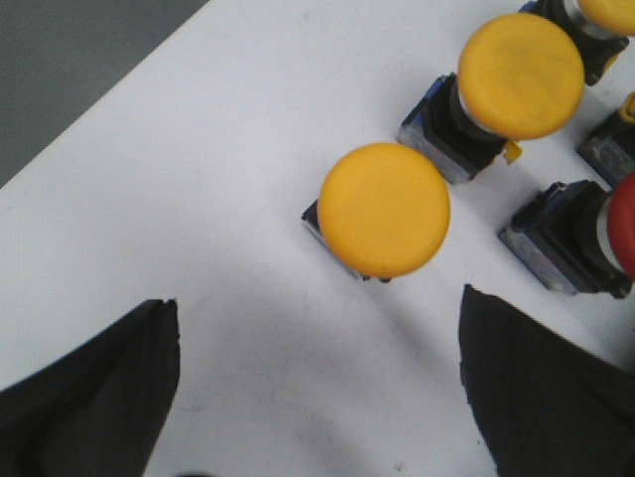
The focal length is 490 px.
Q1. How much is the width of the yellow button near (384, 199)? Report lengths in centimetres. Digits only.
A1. 4

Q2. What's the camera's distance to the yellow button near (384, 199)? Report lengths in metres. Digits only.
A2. 0.14

